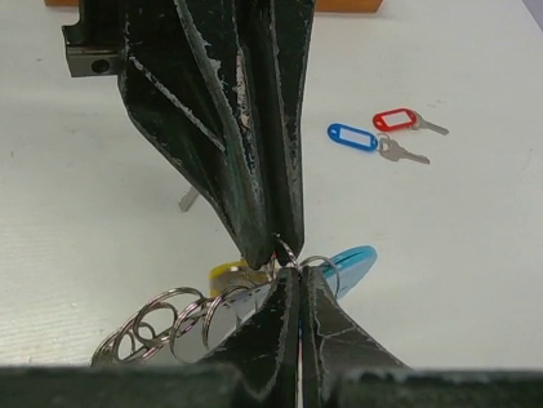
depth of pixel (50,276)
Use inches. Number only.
12.7
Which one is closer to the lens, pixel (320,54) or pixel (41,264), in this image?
pixel (41,264)
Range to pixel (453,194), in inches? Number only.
18.0
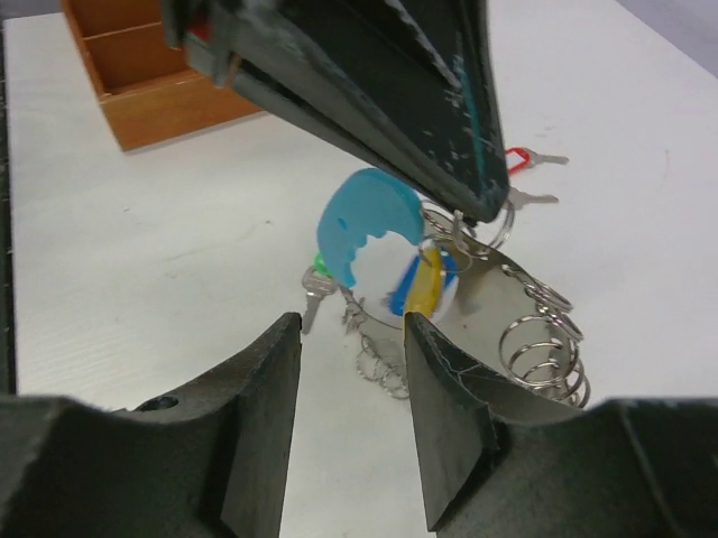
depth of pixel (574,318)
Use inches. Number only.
12.1
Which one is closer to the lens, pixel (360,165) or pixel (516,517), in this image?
pixel (516,517)
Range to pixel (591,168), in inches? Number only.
15.4
